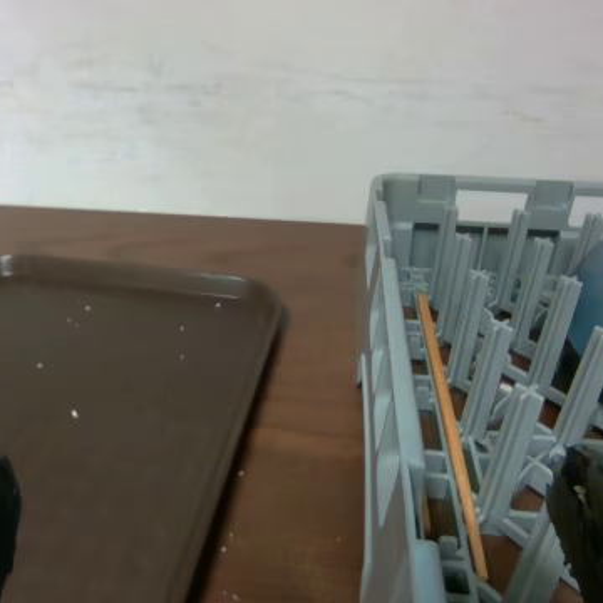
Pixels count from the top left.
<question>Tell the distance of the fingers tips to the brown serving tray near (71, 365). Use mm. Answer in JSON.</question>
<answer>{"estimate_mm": 328}</answer>
